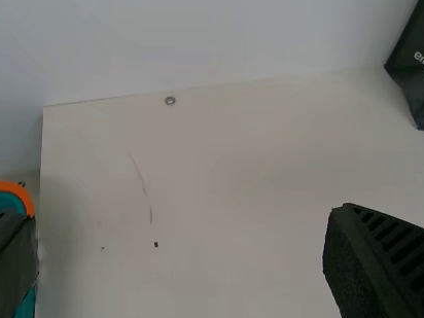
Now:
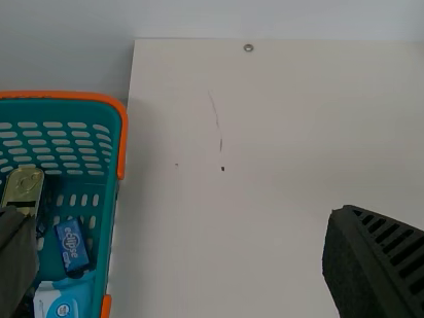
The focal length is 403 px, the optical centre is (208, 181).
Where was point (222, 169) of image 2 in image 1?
[156, 245]
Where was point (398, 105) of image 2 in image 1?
[337, 140]
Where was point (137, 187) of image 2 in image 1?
[58, 284]
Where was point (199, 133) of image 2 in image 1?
[124, 206]
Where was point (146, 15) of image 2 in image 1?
[49, 82]
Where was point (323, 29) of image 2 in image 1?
[246, 70]
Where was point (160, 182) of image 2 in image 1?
[84, 273]
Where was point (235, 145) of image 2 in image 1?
[166, 214]
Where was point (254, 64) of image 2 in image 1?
[178, 117]
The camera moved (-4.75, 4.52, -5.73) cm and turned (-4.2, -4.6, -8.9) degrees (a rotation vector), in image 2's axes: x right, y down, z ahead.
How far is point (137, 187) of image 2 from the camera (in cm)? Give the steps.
Same point in image 1: (58, 284)
Lens distortion: small
Corrected for the turn = (58, 284) rotated by (4.2, 4.6, 8.9) degrees = (84, 230)
Parallax in x = 84 - 137 = -53 px
Pixels from centre = 84 - 208 = -124 px
Depth = (focal length * move right - pixels from centre * move ahead) / parallax = (403 * (-4.75) - (-124) * (-5.73)) / (-53) = (-1914.25 - 710.52) / (-53) = -2624.77 / (-53) = 49.5 cm
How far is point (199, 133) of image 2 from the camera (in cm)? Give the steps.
Same point in image 1: (124, 206)
Lens distortion: small
Corrected for the turn = (124, 206) rotated by (4.2, 4.6, 8.9) degrees = (157, 166)
Parallax in x = 157 - 199 = -42 px
Pixels from centre = 157 - 208 = -51 px
Depth = (focal length * move right - pixels from centre * move ahead) / parallax = (403 * (-4.75) - (-51) * (-5.73)) / (-42) = (-1914.25 - 292.23) / (-42) = -2206.48 / (-42) = 52.5 cm
